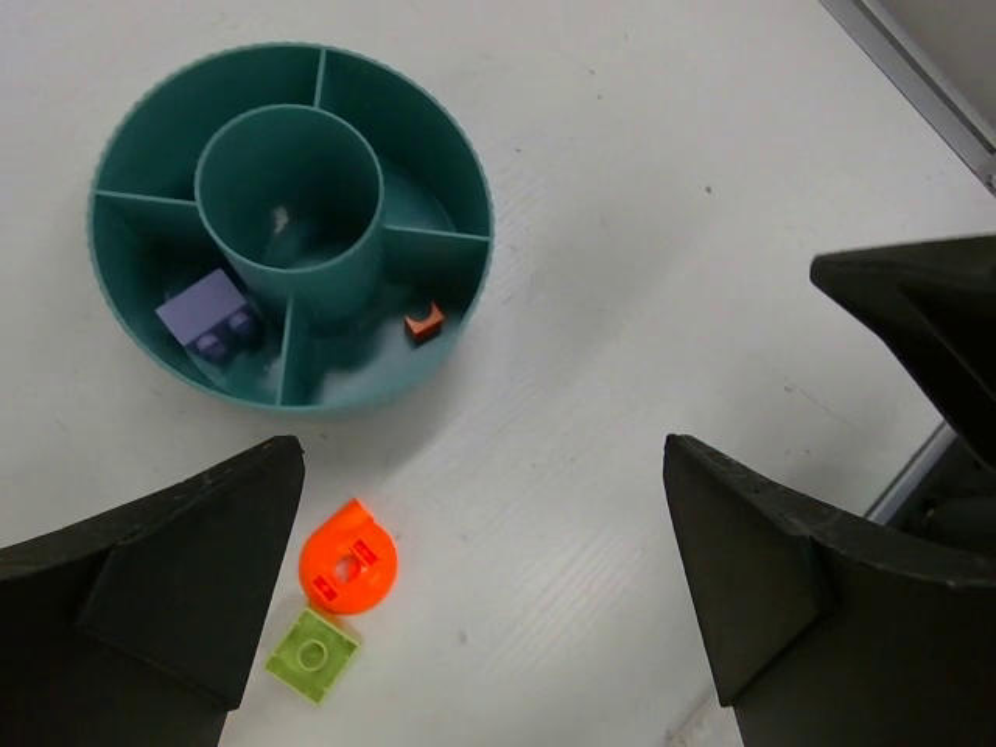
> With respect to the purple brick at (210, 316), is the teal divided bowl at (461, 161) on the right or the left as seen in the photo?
Right
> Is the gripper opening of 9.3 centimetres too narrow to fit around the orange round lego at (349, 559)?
No
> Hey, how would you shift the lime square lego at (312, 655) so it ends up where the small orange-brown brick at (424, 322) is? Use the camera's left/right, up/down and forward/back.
Right by 5.0 centimetres, up by 15.2 centimetres, forward by 0.9 centimetres
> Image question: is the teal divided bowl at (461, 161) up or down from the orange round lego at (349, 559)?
Up
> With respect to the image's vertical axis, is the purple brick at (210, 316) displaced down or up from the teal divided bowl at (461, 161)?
Down
